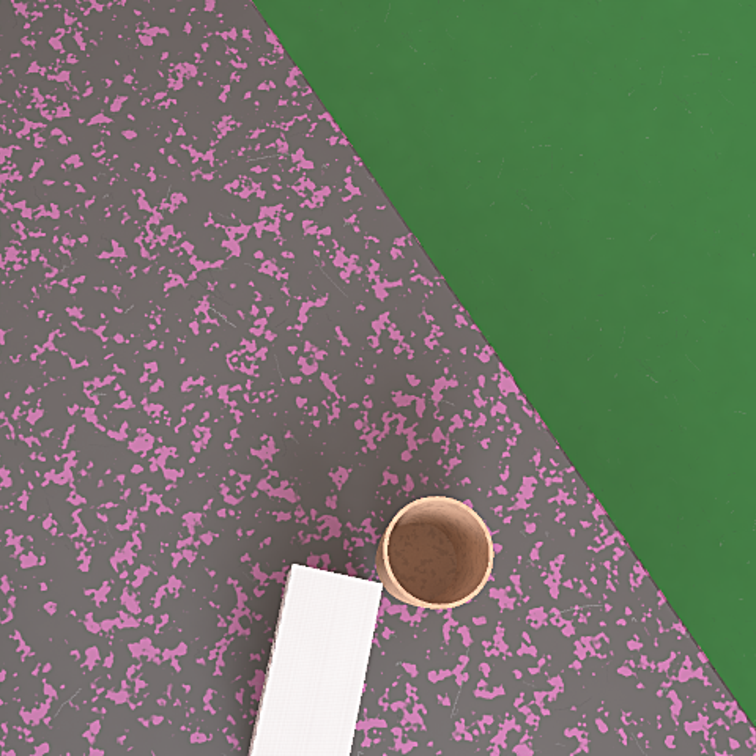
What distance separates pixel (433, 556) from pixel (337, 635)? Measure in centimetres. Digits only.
8.9
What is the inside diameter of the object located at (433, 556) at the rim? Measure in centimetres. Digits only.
4.5
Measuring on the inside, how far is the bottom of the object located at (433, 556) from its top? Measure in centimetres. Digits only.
5.6
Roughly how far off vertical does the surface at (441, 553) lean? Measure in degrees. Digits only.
90
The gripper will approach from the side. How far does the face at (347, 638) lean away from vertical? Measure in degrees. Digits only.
90
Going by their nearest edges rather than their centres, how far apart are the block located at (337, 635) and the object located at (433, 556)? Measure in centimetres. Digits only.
0.5
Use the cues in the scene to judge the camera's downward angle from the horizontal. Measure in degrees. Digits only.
74
